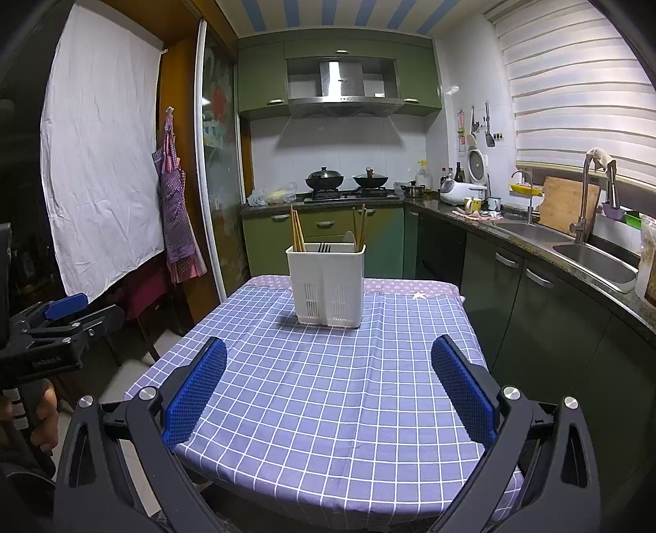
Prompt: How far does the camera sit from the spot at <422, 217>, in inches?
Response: 61.0 inches

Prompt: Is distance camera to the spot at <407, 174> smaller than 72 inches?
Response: nope

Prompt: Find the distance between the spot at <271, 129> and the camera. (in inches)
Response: 83.3 inches

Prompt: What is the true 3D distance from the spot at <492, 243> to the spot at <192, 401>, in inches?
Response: 42.7 inches

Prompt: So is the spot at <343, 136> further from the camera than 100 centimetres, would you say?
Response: yep

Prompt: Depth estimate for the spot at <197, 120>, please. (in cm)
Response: 107.0 centimetres

